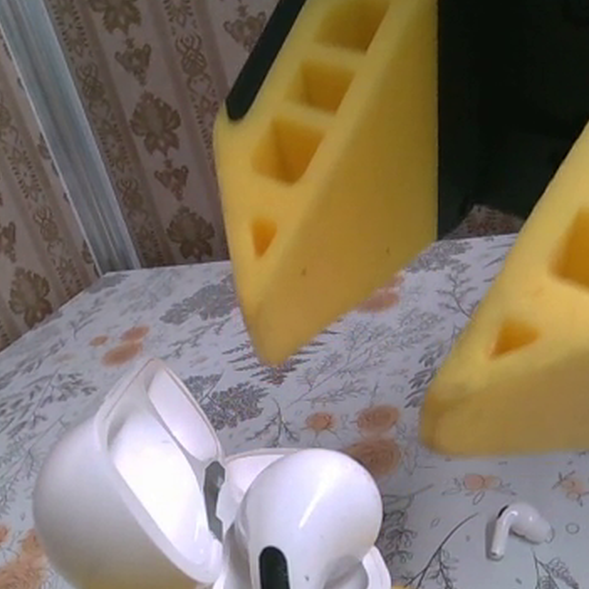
From the image, the width of the white earbud at 307,522 is estimated at 17 mm.
The lid sits 62 mm from the camera.
The z-distance from the camera to the white earbud at 307,522 is 70 mm.
